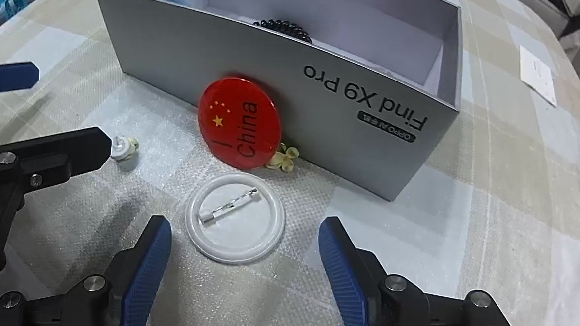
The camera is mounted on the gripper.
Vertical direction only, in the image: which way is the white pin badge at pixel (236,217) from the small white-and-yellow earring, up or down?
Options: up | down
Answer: down
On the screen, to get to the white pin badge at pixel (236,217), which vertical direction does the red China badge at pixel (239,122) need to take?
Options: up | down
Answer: down
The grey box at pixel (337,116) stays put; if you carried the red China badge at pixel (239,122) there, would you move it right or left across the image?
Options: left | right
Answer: right
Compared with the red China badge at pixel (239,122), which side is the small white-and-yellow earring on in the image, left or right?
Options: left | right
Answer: left
